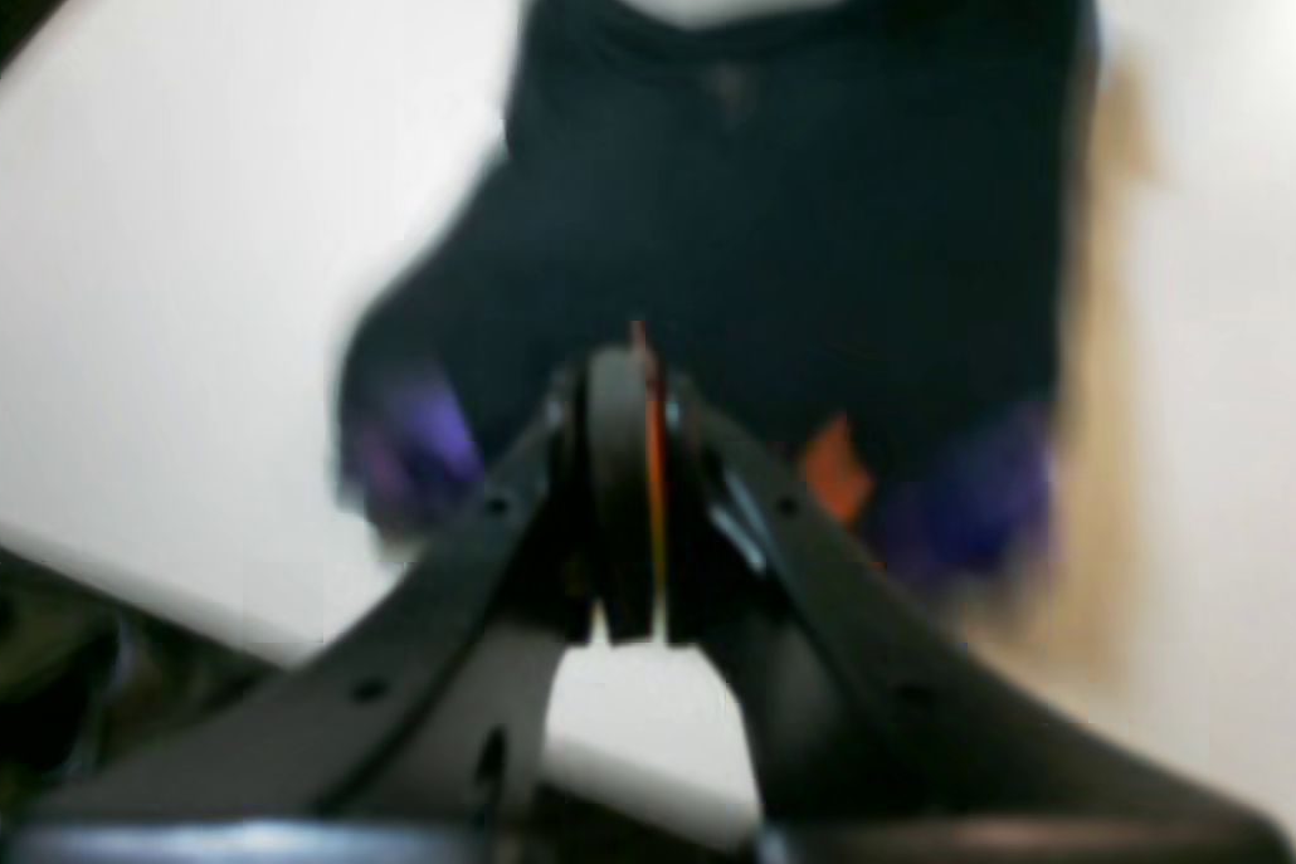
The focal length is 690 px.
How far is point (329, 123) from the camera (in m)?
0.334
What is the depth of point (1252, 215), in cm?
19.7
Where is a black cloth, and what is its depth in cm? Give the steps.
Location: (776, 185)
Edge pixels: (459, 214), (1063, 243)
Size in the image = sqrt((1063 - 459)^2 + (243 - 214)^2) = 605 px
Physical size: about 21.4 cm
Distance from the camera = focal length * physical size / size in the image = 690 * 21.4 / 605 = 24.4 cm
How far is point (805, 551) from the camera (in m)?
0.075
